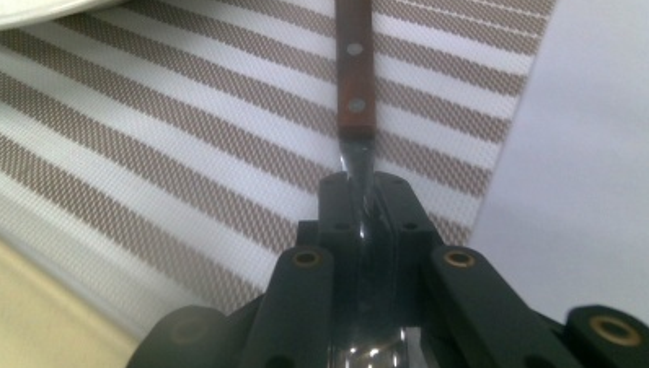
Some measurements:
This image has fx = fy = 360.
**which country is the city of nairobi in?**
nairobi is in kenya.

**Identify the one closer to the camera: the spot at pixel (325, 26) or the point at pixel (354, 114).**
The point at pixel (354, 114).

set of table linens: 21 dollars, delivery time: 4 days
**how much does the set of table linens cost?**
the set of table linens costs 21 dollars.

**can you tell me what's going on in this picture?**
a black gripper is closed around a metal utensil with a brown riveted handle, above a brown and white striped mat.

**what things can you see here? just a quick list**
black gripper, brown-handled utensil, striped mat, pale dish rim

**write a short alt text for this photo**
a black gripper holds a brown-handled metal utensil over a striped mat.

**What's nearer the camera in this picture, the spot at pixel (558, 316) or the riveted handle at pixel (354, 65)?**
The spot at pixel (558, 316).

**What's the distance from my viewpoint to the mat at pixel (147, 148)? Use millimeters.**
Approximately 131 millimeters.

